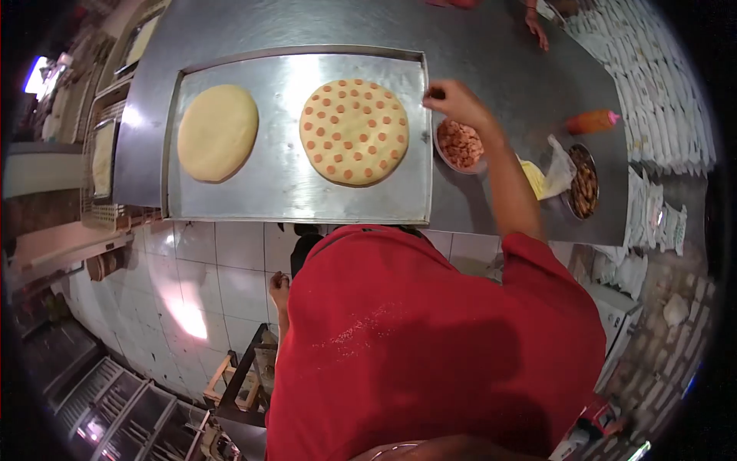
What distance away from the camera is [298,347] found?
0.241 metres

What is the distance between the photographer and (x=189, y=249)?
1.355 metres

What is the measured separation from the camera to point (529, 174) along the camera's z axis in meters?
0.534

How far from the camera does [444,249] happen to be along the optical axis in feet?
4.776

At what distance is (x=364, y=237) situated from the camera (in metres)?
0.391

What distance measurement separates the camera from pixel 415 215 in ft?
1.785

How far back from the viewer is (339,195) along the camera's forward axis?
1.751ft

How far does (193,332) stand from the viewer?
1.488 meters

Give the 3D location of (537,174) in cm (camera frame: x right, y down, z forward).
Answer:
(50.7, -14.7, 53.6)

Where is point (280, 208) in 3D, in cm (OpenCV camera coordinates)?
(-19.4, -3.8, 53.9)

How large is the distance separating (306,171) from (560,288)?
0.524 metres

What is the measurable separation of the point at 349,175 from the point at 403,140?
145 millimetres

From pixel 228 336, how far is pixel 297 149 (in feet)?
5.564

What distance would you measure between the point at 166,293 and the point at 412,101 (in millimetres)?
2166

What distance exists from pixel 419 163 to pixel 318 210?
0.258 meters

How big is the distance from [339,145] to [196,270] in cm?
156.0

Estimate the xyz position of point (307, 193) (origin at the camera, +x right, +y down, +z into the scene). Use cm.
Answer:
(-12.8, -7.2, 53.6)

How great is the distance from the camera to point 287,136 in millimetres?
517
